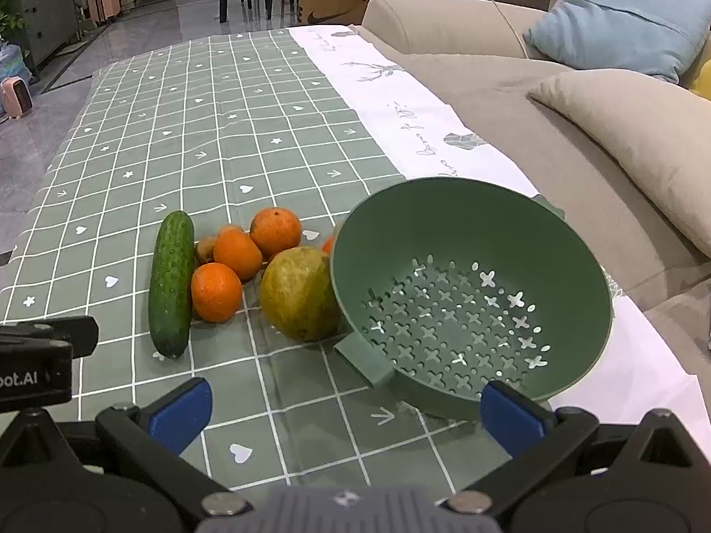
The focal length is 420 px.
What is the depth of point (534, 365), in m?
0.301
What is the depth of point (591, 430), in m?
0.076
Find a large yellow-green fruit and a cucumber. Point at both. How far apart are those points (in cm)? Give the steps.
Large yellow-green fruit: pixel (299, 306), depth ≈ 28.4 cm
Cucumber: pixel (172, 261), depth ≈ 32.3 cm
Gap across the image ≈ 11.6 cm
Depth gap = 32.3 - 28.4 = 3.9 cm
Distance = √(gap across the image² + depth gap²) = √(11.6² + 3.9²) = 12.2 cm
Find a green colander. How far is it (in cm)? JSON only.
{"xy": [461, 283], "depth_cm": 36.3}
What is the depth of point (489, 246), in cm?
35.3
